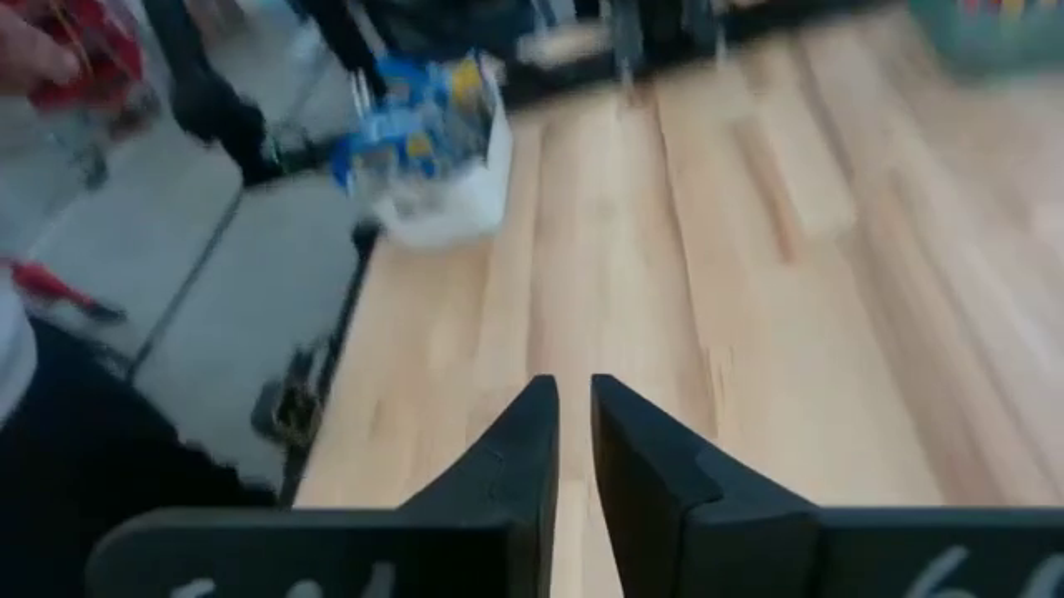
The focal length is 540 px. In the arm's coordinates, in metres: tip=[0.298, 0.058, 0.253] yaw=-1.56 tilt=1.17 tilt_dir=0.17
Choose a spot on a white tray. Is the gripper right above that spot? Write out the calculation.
White tray: at (436, 196)
Spot straight below the gripper: below the picture
Error right in the picture ≈ -0.163 m
Error up in the picture ≈ 0.377 m
Picture right, in the arm's axes = (cos(yaw), sin(yaw)) = (cos(-1.56), sin(-1.56)) = (0.011, -1.000)
Picture up, in the arm's axes = (-sin(yaw), cos(yaw)) = (1.000, 0.011)
Move = error right × picture right + error up × picture up = -0.163 × (0.011, -1.000) + 0.377 × (1.000, 0.011) = (0.375, 0.167) m
Target = tip + move = (0.298, 0.058) + (0.375, 0.167) = (0.673, 0.225) m
Length of the move = √(0.375² + 0.167²) = 0.411 m
Lined up (within 0.02 m)? 0.411 ≥ 0.02, so no
